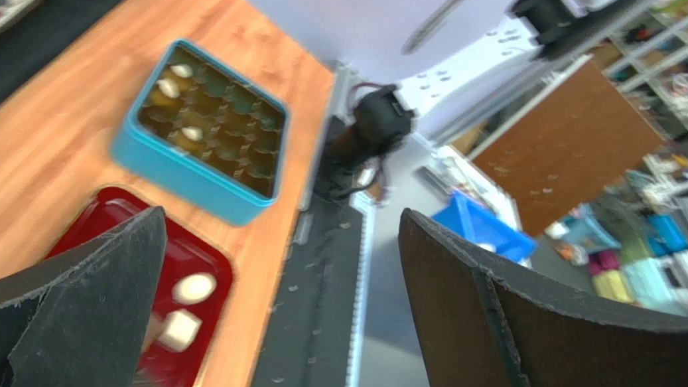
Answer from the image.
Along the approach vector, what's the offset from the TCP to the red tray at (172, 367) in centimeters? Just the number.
2.3
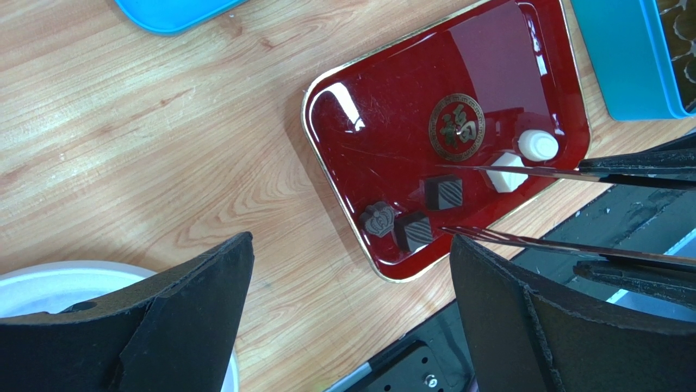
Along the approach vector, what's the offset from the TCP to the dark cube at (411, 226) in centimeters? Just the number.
7.9
